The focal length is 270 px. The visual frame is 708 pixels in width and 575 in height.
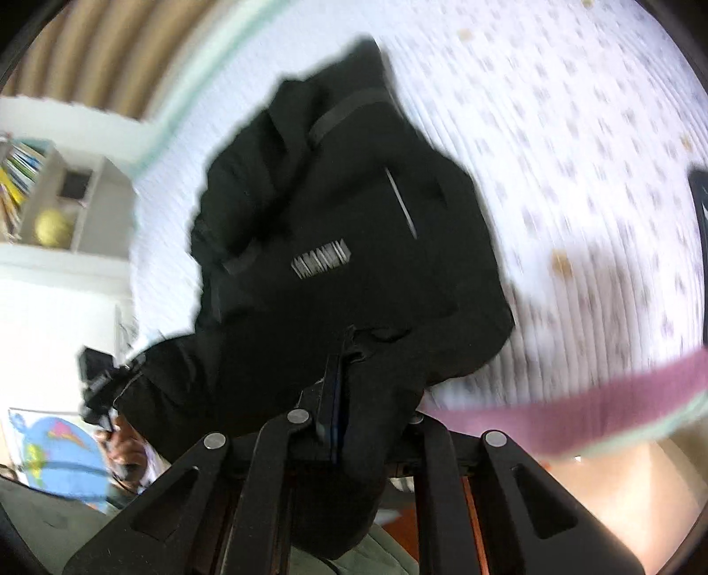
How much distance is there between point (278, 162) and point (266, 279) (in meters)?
0.163

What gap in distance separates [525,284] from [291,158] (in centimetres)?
31.4

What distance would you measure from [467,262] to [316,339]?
177 mm

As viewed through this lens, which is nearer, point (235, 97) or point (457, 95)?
point (457, 95)

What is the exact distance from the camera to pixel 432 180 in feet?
0.789

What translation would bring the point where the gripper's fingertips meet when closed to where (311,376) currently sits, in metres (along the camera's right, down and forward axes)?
(-0.049, 0.052, 0.154)

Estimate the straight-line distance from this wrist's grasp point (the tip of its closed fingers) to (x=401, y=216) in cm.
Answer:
17.3

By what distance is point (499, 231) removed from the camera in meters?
0.227

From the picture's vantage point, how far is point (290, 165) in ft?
1.066

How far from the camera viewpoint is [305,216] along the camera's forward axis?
327 mm

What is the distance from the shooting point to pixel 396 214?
25.8 centimetres

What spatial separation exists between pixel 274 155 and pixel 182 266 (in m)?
0.497

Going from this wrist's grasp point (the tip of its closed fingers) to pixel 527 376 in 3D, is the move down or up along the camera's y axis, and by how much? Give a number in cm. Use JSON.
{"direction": "down", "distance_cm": 3.9}

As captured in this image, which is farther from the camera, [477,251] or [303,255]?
[303,255]

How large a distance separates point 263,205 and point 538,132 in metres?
0.338

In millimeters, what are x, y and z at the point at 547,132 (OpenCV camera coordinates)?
(198, -168, 191)

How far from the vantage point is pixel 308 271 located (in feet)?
1.033

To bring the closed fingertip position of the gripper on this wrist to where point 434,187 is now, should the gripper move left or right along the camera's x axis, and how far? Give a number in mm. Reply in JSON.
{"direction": "right", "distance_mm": 74}

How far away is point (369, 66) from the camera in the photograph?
0.964 ft

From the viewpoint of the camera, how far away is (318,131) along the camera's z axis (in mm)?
317

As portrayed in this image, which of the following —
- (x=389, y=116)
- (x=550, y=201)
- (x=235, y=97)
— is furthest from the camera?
(x=235, y=97)

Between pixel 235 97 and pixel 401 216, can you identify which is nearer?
pixel 401 216

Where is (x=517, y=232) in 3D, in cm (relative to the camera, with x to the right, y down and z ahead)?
(15.1, -5.8, 21.6)

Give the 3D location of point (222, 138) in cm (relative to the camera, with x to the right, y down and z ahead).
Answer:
(-34.9, -41.0, 57.0)

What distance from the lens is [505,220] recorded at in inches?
8.79

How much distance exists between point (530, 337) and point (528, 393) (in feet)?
0.177

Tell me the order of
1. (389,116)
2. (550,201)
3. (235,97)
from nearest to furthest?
(550,201), (389,116), (235,97)
